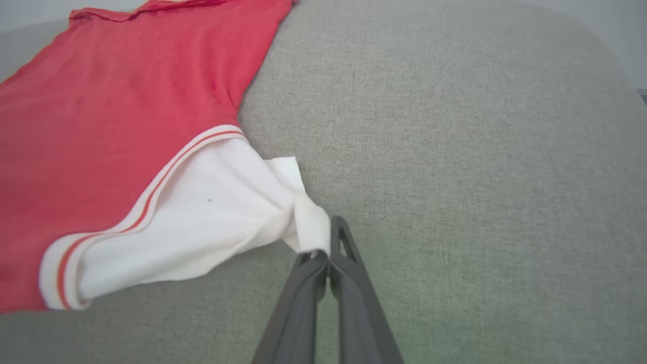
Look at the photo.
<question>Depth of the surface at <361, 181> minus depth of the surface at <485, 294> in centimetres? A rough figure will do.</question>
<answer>4 cm.</answer>
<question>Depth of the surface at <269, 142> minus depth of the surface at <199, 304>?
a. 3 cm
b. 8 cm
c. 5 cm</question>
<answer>c. 5 cm</answer>
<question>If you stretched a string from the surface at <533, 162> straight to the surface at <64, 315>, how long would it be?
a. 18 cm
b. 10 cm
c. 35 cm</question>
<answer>c. 35 cm</answer>
